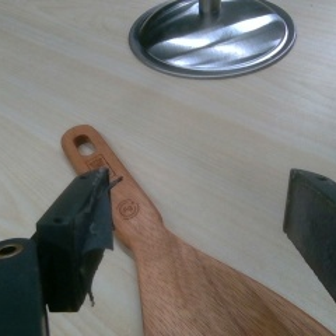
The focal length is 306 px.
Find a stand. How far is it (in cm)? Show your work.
Pixel: (215, 35)
Endpoints: (129, 39), (294, 39)
Apparent size = 294 - 129 = 165 px
Actual size ≈ 14.2 cm
Distance = focal length × actual size / apparent size = 306 × 14.2 / 165 = 26.3 cm
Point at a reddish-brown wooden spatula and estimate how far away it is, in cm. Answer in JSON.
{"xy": [154, 237], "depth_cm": 14.3}
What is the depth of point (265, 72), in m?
0.232
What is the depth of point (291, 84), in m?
0.220
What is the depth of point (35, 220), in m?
0.167
